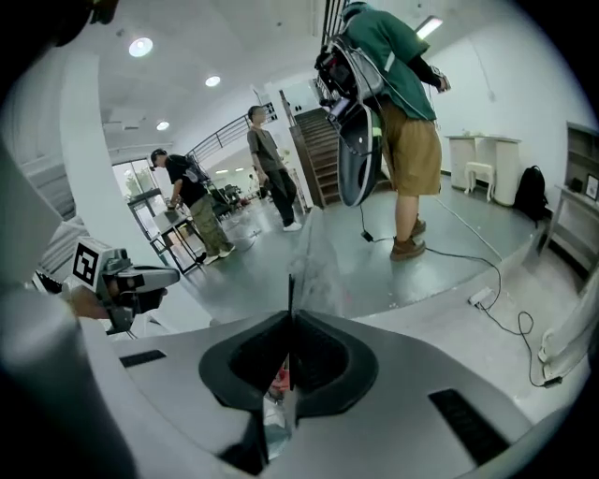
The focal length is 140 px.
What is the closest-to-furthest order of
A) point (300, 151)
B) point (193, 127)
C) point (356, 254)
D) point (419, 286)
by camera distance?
point (419, 286)
point (356, 254)
point (300, 151)
point (193, 127)

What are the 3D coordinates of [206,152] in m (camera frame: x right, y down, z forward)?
(-3.729, -3.570, 4.635)

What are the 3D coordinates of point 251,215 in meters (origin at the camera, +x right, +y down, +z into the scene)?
(-1.209, -0.643, 3.539)

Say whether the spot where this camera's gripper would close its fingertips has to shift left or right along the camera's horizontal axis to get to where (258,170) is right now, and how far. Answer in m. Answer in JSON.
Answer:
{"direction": "left", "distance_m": 0.426}

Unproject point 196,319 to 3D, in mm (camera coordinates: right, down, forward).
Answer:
(-734, 571, 812)

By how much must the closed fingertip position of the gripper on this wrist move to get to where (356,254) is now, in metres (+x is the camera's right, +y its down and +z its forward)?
(0.465, 0.054, 0.959)

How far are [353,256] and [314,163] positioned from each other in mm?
2362

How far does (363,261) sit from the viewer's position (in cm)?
96.8

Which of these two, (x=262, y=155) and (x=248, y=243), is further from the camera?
(x=248, y=243)

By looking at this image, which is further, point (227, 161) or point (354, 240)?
point (227, 161)

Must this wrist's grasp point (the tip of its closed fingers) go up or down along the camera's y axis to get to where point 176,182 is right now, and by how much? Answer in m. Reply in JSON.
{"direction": "up", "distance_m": 0.749}

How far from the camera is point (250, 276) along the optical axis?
1305 millimetres

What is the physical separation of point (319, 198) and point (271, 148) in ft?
3.255

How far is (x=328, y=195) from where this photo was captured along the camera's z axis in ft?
7.234

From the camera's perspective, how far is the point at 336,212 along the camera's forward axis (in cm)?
186.3

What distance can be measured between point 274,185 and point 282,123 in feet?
3.492

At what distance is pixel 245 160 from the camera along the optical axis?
5.040 m

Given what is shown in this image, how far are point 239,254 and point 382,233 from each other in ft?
5.603

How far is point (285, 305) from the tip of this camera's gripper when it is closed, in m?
0.869

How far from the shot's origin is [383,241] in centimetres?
106.1

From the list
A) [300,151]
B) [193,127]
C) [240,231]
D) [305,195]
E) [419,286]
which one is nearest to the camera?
[419,286]

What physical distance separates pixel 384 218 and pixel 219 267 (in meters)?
2.049

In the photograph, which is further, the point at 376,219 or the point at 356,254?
the point at 376,219

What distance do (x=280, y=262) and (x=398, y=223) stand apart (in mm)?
1016

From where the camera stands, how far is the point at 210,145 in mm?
4464

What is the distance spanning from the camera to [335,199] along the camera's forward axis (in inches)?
86.61

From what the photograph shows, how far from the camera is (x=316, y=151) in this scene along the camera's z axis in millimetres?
2819
